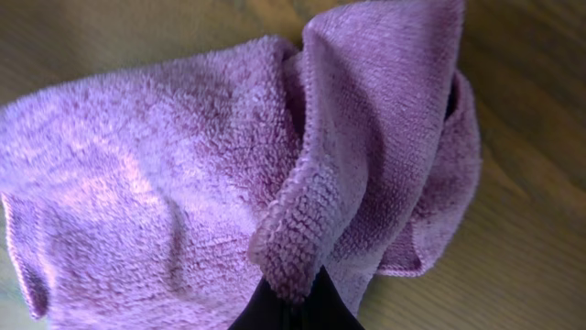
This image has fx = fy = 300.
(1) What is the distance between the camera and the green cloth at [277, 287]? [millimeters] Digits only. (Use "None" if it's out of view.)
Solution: None
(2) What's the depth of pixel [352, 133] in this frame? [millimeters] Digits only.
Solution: 123
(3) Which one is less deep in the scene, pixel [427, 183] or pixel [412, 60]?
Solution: pixel [412, 60]
